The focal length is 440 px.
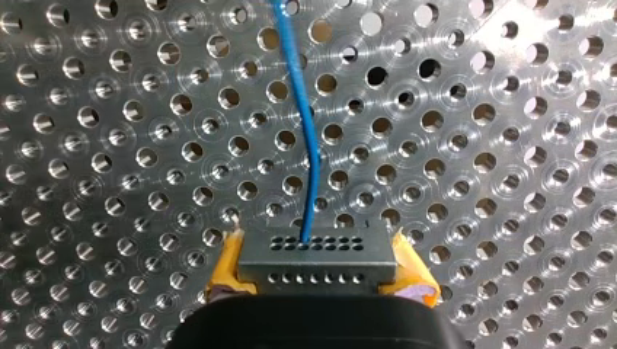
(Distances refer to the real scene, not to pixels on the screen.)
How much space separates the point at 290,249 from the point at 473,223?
0.103 meters

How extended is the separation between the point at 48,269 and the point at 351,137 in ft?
0.509

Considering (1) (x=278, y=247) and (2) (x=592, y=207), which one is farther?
(2) (x=592, y=207)

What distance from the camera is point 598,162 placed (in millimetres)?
178

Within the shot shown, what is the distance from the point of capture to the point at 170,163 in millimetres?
188

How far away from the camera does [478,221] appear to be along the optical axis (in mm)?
190

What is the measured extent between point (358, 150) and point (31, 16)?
140mm

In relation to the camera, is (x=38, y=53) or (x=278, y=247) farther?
(x=38, y=53)

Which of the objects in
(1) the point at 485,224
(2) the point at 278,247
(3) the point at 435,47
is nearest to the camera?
(2) the point at 278,247

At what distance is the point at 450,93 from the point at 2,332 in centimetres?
24.3

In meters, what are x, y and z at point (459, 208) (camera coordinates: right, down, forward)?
(0.064, 0.009, 0.188)

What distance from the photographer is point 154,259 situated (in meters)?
0.204

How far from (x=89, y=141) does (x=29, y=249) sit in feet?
0.208

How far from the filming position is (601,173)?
0.590 feet

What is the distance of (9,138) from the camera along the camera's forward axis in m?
0.188

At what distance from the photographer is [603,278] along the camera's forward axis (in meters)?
0.195

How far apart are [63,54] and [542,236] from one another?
0.697ft

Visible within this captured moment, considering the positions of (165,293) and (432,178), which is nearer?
(432,178)

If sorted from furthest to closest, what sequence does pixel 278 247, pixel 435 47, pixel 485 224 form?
pixel 485 224
pixel 435 47
pixel 278 247

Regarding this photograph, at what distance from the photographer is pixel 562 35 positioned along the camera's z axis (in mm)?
164

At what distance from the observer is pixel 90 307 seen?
0.700 feet

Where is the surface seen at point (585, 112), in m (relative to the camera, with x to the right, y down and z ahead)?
(0.108, -0.029, 0.173)

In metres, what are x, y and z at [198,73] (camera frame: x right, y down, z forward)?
(-0.046, -0.046, 0.179)
